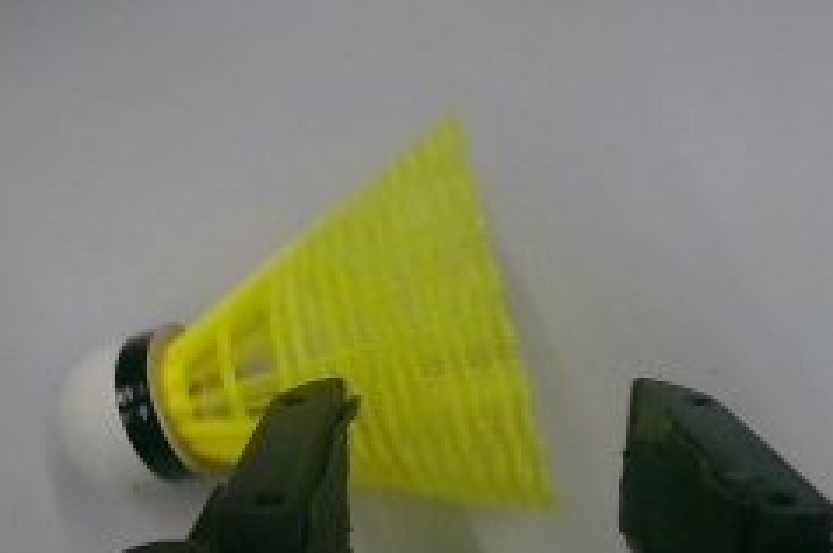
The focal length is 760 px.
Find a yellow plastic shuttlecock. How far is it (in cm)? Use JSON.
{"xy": [369, 309], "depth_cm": 11.8}
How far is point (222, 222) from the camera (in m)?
0.160
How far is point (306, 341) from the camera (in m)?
0.116
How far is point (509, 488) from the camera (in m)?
0.136
